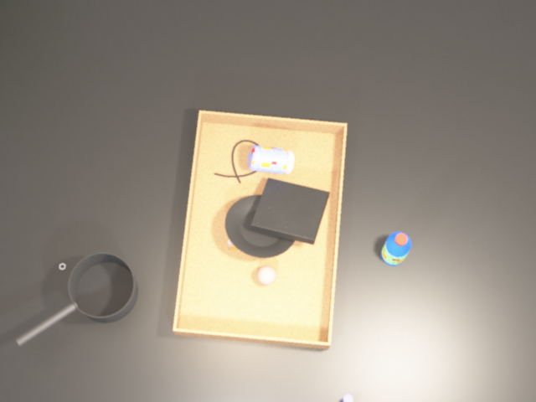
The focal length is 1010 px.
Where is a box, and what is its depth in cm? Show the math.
Position in the image: (290, 211)
Endpoints: (259, 203), (322, 218)
Apparent size = sqrt((322 - 259)^2 + (218 - 203)^2) = 65 px
Physical size: about 17.0 cm
Depth = focal length * physical size / apparent size = 1010 * 17.0 / 65 = 264.2 cm
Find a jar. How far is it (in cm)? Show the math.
Position in the image: (270, 159)
Endpoints: (247, 157), (293, 162)
Apparent size = sqrt((293 - 247)^2 + (162 - 157)^2) = 46 px
Physical size: about 12.4 cm
Depth = focal length * physical size / apparent size = 1010 * 12.4 / 46 = 272.3 cm
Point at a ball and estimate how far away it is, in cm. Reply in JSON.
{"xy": [266, 275], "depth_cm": 261.6}
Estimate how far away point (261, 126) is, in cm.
277.5
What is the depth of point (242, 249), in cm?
260.5
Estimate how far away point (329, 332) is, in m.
2.56
